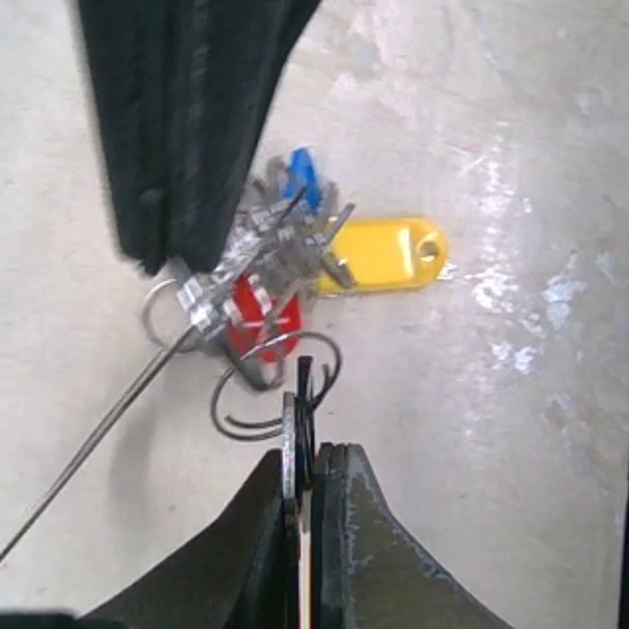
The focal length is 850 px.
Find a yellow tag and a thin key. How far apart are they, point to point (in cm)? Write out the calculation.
Yellow tag: at (394, 248), depth ≈ 26.2 cm
Thin key: at (168, 352), depth ≈ 25.0 cm
Offset across the image ≈ 7.4 cm
Depth offset = 26.2 − 25.0 = 1.2 cm
Distance = √(offset across the image² + depth offset²) = √(7.4² + 1.2²) = 7.5 cm
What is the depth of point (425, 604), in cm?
8.1
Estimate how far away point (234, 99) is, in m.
0.080
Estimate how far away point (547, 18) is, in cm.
29.2
